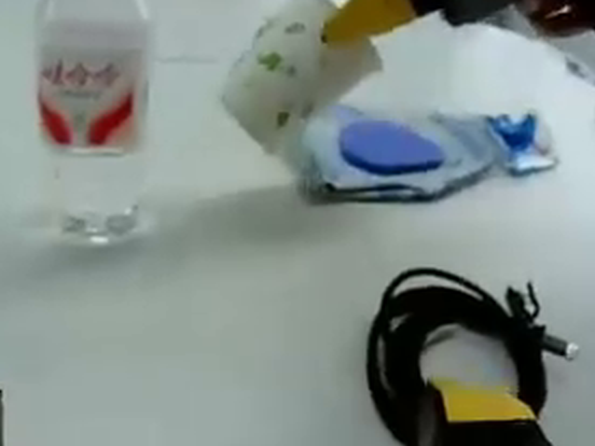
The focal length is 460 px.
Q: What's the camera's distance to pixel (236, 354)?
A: 7.9in
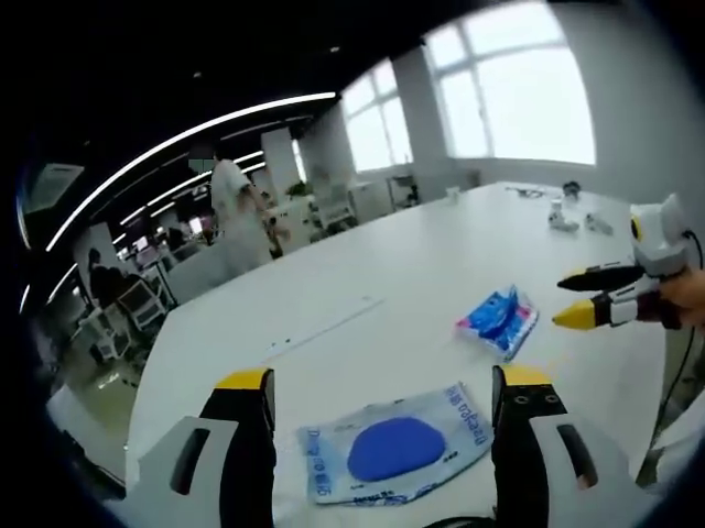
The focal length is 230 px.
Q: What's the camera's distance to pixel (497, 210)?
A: 36.4in
